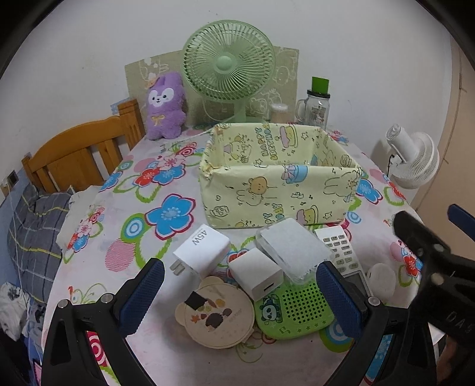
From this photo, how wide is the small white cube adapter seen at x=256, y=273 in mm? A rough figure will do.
41 mm
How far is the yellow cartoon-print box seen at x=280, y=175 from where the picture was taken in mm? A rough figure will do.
187 mm
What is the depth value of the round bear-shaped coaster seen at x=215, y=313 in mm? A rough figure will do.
163 mm
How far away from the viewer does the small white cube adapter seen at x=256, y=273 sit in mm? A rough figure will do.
173 mm
